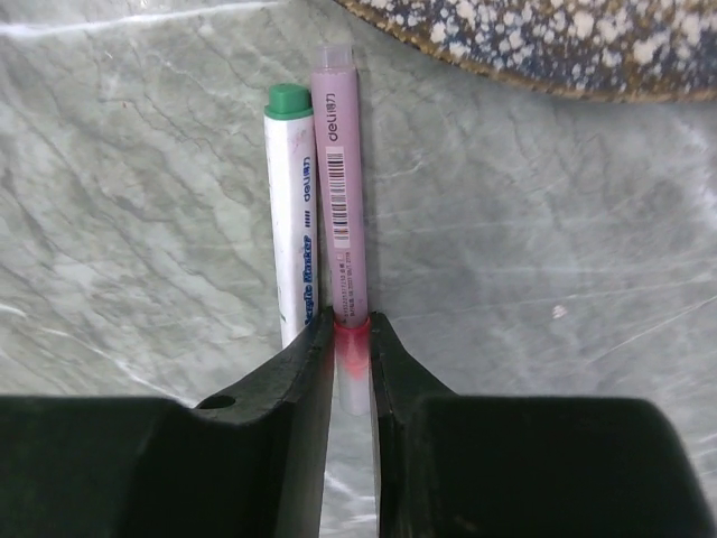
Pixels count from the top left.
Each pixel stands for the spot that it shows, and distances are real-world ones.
the spot at pixel column 20, row 28 distance from the spot at pixel column 356, row 205 ... 93 mm
range to the spot at pixel column 477, row 244 ... 138 mm
the spot at pixel column 685, row 70 depth estimate ... 95 mm
measured depth of the spot at pixel column 259, row 258 ... 139 mm
the spot at pixel column 356, row 205 camera depth ... 122 mm
farther from lens, the spot at pixel column 20, row 28 or the spot at pixel column 173, row 295 ... the spot at pixel column 173, row 295
viewer distance to the spot at pixel column 369, row 93 ... 115 mm
